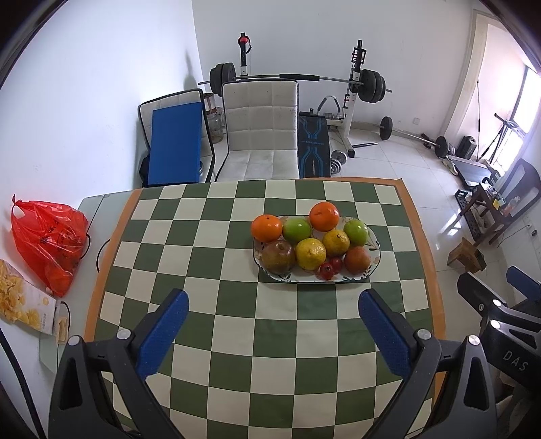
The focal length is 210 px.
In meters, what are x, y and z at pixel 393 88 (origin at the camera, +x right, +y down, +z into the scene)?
(1.328, -1.548, 1.599)

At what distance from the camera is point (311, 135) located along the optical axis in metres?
1.64

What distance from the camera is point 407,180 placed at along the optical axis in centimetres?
163.1

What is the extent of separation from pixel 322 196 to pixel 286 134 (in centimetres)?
68.4

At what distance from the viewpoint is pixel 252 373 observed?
12.21 inches

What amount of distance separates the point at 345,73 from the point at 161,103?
5.661 ft

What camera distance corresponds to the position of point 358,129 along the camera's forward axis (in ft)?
6.97

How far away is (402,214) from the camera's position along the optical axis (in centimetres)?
49.9

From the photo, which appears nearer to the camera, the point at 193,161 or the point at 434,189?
the point at 193,161

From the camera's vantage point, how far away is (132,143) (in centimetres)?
88.9

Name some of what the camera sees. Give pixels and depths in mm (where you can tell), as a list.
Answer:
- reddish fruit [357, 259]: 370 mm
- white chair [260, 132]: 1061 mm
- snack box [24, 302]
- red plastic bag [48, 241]
- barbell rack [355, 91]: 1458 mm
- green-and-white checked cloth [236, 320]: 368 mm

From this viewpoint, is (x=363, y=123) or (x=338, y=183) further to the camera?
(x=363, y=123)

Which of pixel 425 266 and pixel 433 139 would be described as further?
pixel 433 139

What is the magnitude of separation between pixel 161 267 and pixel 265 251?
0.837 feet

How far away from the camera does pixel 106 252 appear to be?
0.45m

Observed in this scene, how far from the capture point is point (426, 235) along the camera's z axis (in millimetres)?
1293

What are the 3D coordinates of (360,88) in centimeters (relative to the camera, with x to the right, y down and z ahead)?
(78.3, -124.9, 139.6)

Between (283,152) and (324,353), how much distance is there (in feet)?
3.42
